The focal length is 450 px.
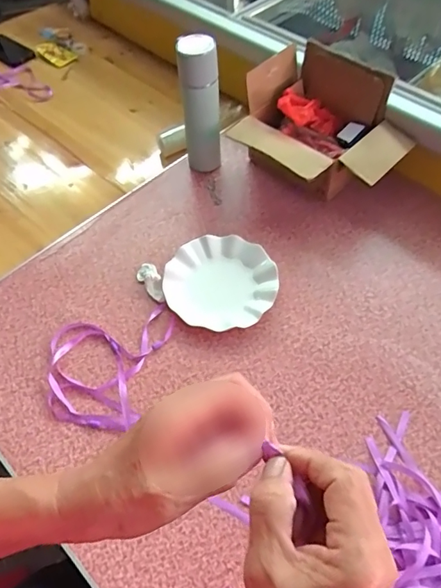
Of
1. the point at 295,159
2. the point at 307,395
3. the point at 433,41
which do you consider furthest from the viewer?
the point at 433,41

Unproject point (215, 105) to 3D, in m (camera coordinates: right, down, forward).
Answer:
(-0.010, -0.330, 0.788)

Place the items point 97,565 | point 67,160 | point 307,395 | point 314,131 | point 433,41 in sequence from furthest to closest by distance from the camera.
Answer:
point 433,41, point 67,160, point 314,131, point 307,395, point 97,565

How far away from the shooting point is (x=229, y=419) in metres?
0.272

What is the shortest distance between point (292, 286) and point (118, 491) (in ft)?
1.773

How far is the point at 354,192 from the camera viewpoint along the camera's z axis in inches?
33.45

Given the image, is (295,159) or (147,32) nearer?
(295,159)

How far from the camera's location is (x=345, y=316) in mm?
720

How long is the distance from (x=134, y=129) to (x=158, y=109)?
0.113 metres

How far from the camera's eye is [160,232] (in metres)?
0.829

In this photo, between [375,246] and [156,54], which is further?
[156,54]

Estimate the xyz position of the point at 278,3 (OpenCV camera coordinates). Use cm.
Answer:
(12.9, -64.5, 100.1)

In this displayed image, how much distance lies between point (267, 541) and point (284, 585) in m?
0.020

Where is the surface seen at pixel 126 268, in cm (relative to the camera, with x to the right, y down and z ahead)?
(-16.3, -4.4, 78.3)

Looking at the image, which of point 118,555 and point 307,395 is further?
point 307,395

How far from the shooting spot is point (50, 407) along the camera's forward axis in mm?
644

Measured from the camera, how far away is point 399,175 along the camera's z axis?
2.818 ft

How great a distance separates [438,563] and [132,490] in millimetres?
435

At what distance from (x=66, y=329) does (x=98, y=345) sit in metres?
0.062

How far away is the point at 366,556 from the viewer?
8.70 inches

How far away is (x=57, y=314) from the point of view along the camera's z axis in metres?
0.741

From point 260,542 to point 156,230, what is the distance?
0.661 m

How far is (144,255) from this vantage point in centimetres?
80.4
